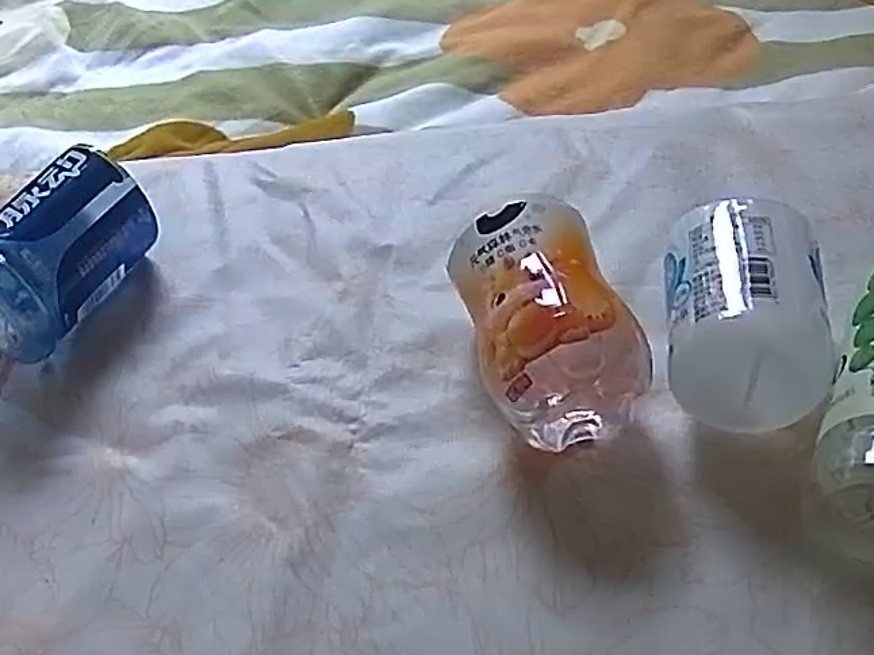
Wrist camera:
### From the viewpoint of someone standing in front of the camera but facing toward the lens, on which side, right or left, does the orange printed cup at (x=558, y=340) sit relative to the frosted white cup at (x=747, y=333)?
right

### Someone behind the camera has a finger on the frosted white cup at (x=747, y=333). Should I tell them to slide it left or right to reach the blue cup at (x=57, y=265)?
left

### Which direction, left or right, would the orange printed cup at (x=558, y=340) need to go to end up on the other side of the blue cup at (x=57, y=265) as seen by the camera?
left

